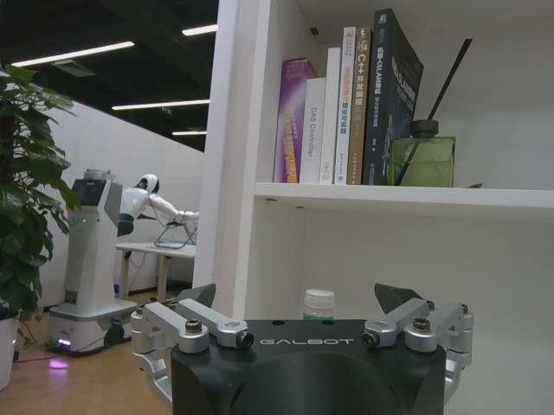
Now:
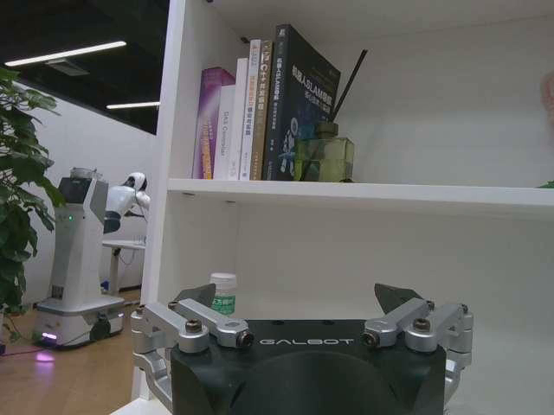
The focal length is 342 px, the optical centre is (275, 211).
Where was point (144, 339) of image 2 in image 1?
on the gripper
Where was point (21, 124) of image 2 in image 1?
[36, 125]
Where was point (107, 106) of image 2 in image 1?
[113, 107]
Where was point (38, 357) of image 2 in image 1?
[52, 364]
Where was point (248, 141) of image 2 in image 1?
[344, 140]
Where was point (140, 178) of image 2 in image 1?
[153, 180]
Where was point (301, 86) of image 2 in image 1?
[396, 79]
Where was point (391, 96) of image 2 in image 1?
[483, 92]
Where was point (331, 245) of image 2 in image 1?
[413, 255]
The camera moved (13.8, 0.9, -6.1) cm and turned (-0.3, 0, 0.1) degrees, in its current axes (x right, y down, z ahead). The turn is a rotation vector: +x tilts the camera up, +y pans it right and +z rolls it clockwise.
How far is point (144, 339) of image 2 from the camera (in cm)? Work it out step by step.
Match in image 1: it moves with the camera, so can't triangulate
Depth ≈ 16.5 cm
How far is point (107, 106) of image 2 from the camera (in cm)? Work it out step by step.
Match in image 1: (113, 107)
Lens distortion: small
Without the rotation = (113, 107) rotated by (0.3, 0, -0.1) degrees = (113, 105)
Shift in x = 113 − 107 = 6 px, too small to triangulate
Depth ≈ 724.3 cm
